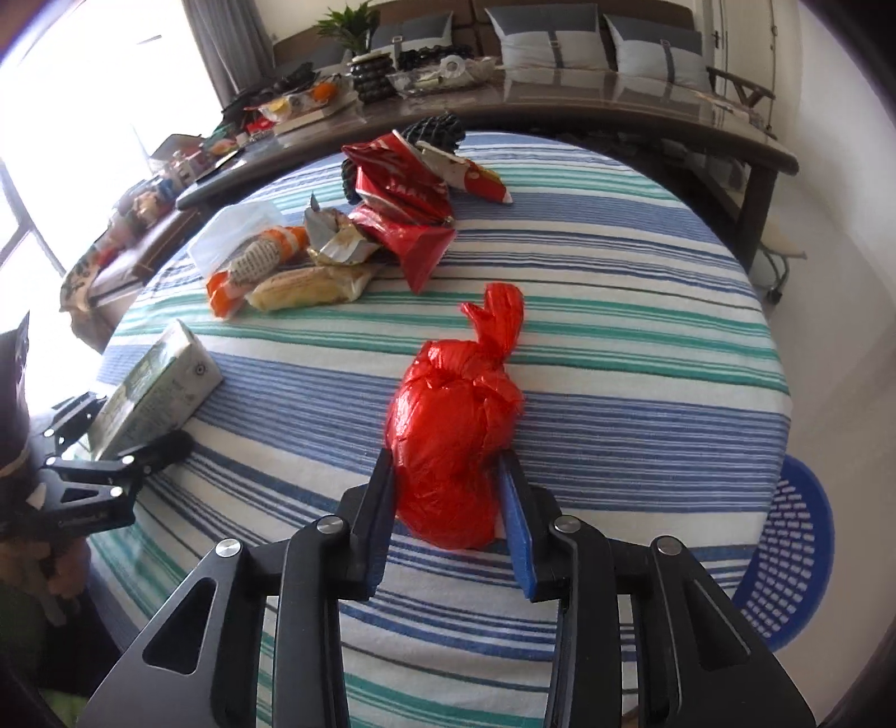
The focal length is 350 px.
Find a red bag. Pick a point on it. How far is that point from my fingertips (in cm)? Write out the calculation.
Where the fingertips would meet: at (446, 465), depth: about 12.9 cm
Red bag: at (454, 437), depth: about 10.8 cm
Forward = object depth - fingertip depth = 10.8 - 12.9 = -2.1 cm
Right of the fingertips: about 0.2 cm
Down from the fingertips: about -1.5 cm
Total distance = sqrt(forward^2 + right^2 + down^2) = sqrt((-2.1)^2 + 0.2^2 + (-1.5)^2) = 2.6 cm
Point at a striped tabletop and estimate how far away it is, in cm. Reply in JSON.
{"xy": [644, 348], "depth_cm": 15.8}
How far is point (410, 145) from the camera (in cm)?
19.8
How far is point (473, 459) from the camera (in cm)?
10.9
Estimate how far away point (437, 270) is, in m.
0.220
